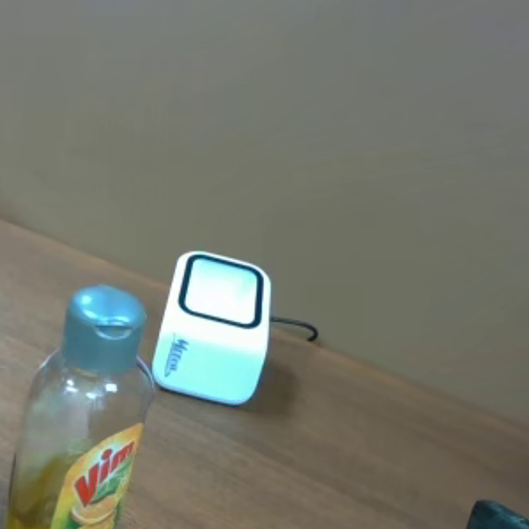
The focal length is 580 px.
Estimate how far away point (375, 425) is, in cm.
51.3
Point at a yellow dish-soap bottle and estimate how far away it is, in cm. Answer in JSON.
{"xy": [92, 386], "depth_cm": 22.6}
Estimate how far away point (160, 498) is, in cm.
36.7
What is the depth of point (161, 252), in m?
0.684
